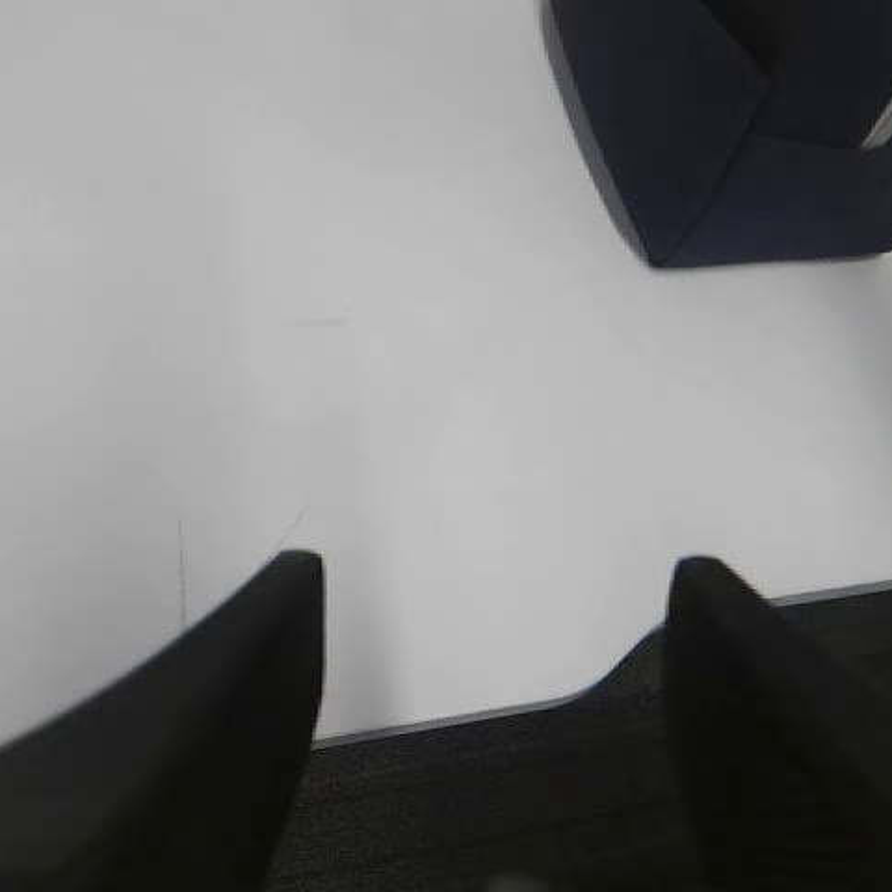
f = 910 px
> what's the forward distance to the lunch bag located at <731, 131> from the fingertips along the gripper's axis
301mm
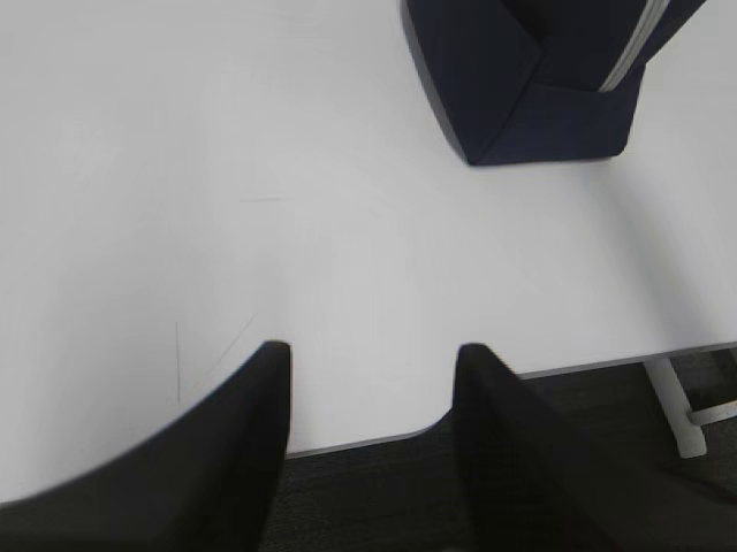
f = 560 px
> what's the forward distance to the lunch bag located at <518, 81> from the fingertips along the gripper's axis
300mm
